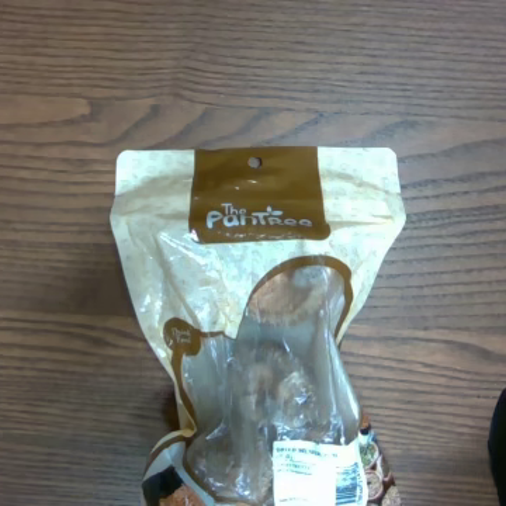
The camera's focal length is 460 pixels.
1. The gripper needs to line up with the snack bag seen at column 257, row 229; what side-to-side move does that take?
Right by 0.015 m
